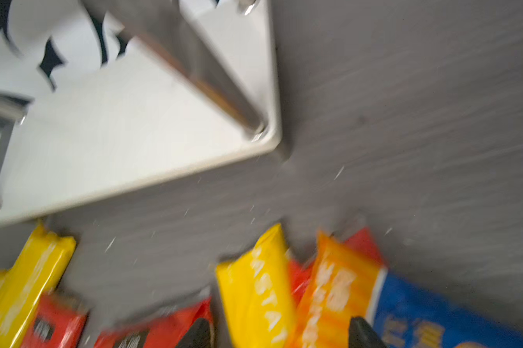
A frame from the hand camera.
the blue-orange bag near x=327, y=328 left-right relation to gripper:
right
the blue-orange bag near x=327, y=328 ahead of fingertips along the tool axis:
59 mm
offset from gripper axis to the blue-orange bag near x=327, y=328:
right 30 mm, down 81 mm
